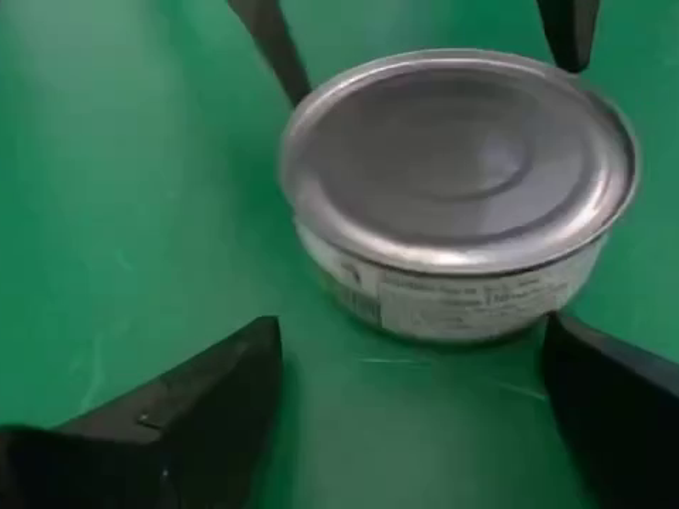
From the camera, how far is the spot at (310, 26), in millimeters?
231
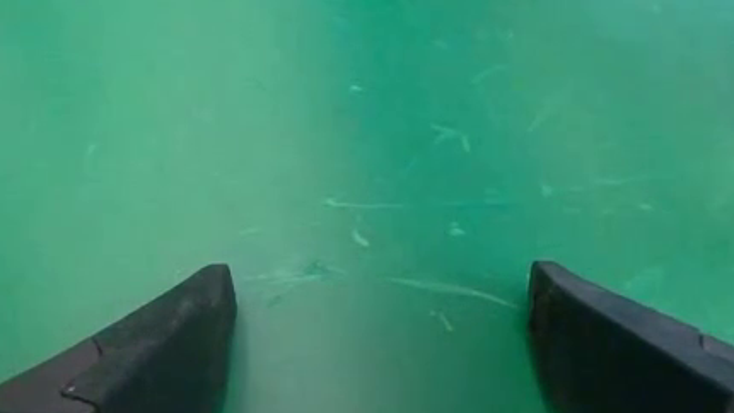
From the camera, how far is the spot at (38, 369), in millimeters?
63
